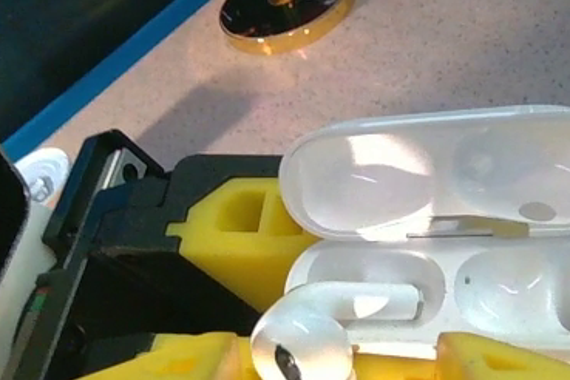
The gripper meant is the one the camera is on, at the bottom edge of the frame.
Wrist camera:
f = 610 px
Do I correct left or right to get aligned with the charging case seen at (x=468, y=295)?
Right
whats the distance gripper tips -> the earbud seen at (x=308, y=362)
0.5 centimeters
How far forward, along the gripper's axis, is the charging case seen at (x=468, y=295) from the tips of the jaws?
1.4 centimeters
